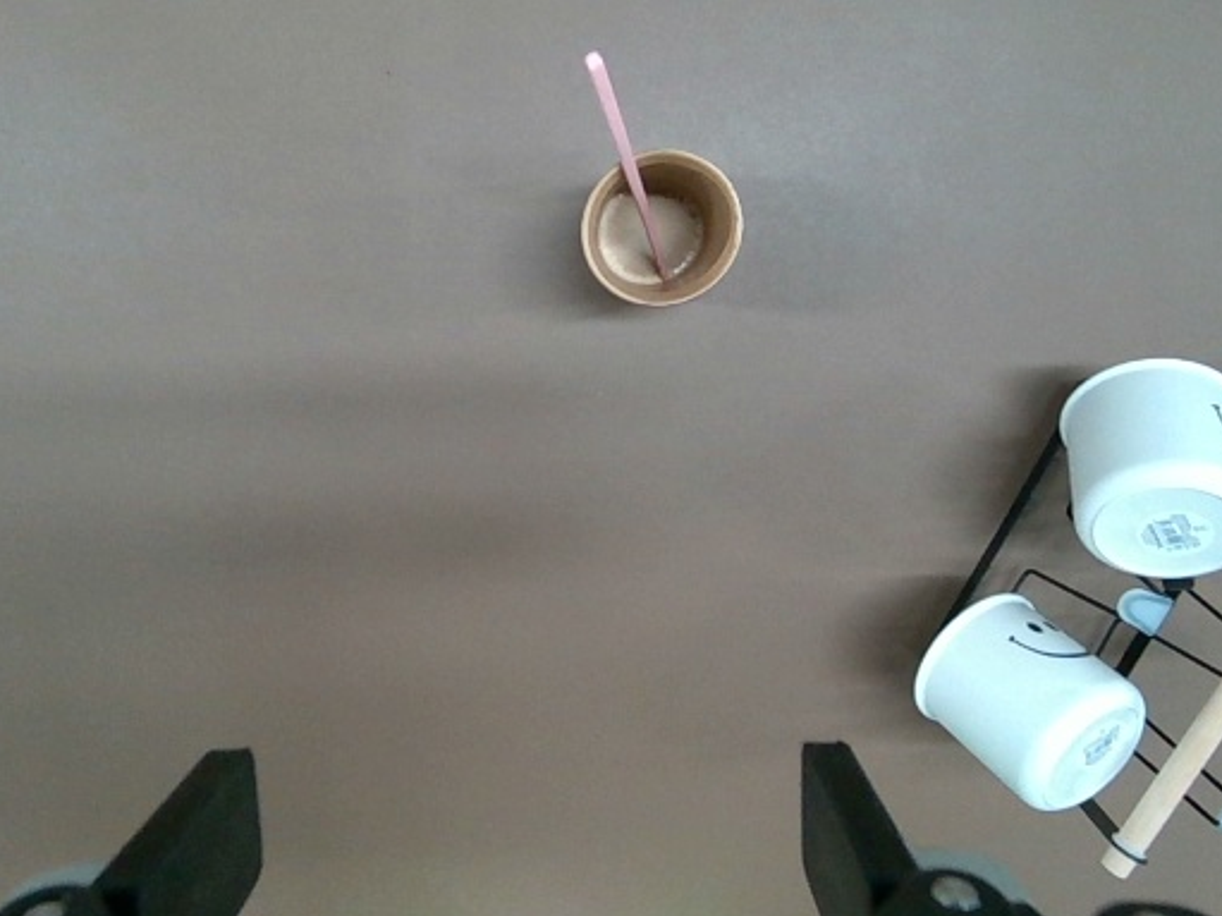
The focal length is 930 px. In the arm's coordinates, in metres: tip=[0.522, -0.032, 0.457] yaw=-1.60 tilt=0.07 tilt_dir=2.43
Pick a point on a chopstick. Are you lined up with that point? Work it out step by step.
Chopstick: pixel (625, 154)
Spot straight below the gripper: (602, 394)
Offset right in the picture ≈ 0.016 m
Offset up in the picture ≈ 0.139 m
Picture right, in the arm's axes = (cos(yaw), sin(yaw)) = (cos(-1.60), sin(-1.60)) = (-0.029, -1.000)
Picture up, in the arm's axes = (-sin(yaw), cos(yaw)) = (1.000, -0.029)
Move = offset right * picture right + offset up * picture up = 0.016 * (-0.029, -1.000) + 0.139 * (1.000, -0.029) = (0.139, -0.020) m
Target = tip + move = (0.522, -0.032) + (0.139, -0.020) = (0.661, -0.052) m
Distance to move = sqrt(0.139^2 + (-0.020)^2) = 0.140 m
Lined up (within 0.02 m)? 0.140 >= 0.02, so no
